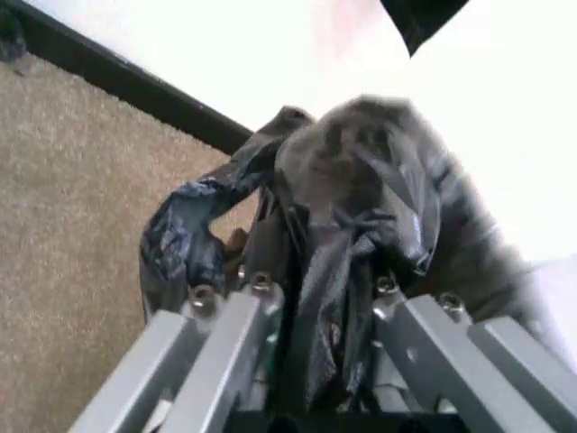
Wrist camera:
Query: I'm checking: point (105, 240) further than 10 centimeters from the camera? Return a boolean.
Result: True
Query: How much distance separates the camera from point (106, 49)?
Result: 36.8 centimeters
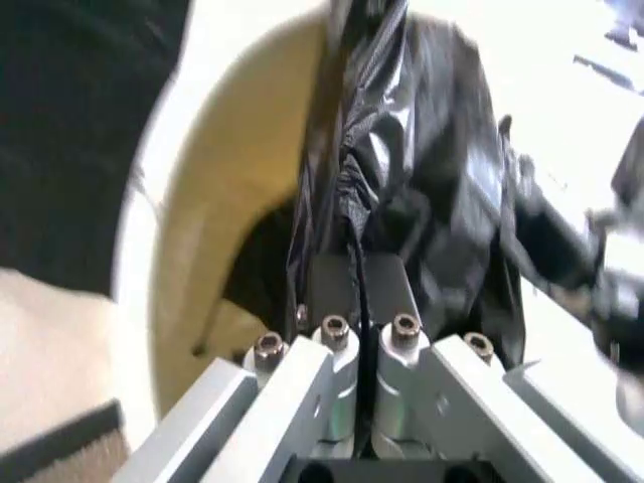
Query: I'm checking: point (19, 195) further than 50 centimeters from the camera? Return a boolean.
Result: False
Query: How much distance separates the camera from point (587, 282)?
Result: 21.4 centimeters
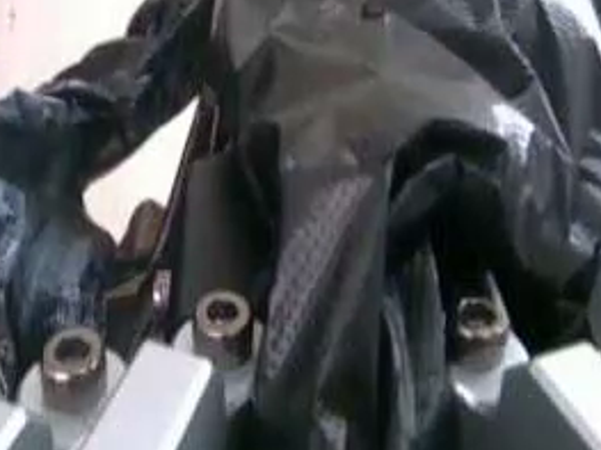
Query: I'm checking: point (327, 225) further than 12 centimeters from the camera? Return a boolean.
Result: False
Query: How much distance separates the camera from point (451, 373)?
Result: 9.7 centimeters
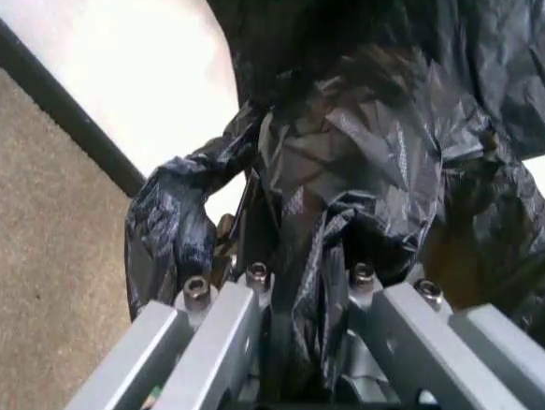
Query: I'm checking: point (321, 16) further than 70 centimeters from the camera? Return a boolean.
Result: False
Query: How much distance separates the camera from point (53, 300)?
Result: 40.8 centimeters
